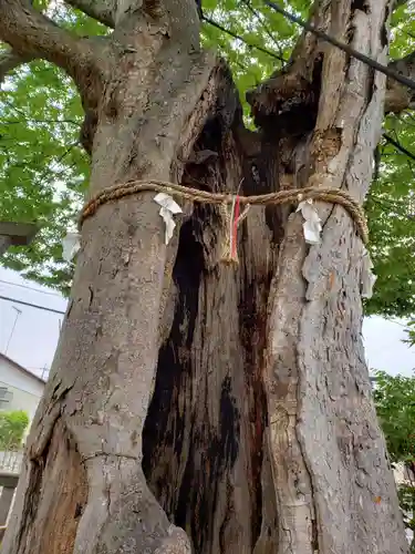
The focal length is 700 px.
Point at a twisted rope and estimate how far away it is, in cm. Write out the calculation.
Location: (230, 202)
Opposite edges: (93, 197), (361, 208)
Apparent span = sqrt((361 - 93)**2 + (208 - 197)**2) = 268 px
True span ~ 131.6 cm
Distance = focal length * true span / apparent span = 700 * 131.6 / 268 = 343.7 cm
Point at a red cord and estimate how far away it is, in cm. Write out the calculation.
Location: (236, 226)
Opposite edges: (234, 257), (237, 196)
Apparent span = sqrt((237 - 234)**2 + (257 - 196)**2) = 61 px
True span ~ 30.3 cm
Distance = focal length * true span / apparent span = 700 * 30.3 / 61 = 347.7 cm
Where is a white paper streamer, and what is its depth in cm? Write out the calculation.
Location: (167, 213)
Opposite edges: (165, 193), (169, 240)
Apparent span = sqrt((169 - 165)**2 + (240 - 193)**2) = 47 px
True span ~ 23.4 cm
Distance = focal length * true span / apparent span = 700 * 23.4 / 47 = 348.5 cm
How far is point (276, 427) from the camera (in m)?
2.92
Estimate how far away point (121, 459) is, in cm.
276.5
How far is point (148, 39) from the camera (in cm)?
417.0
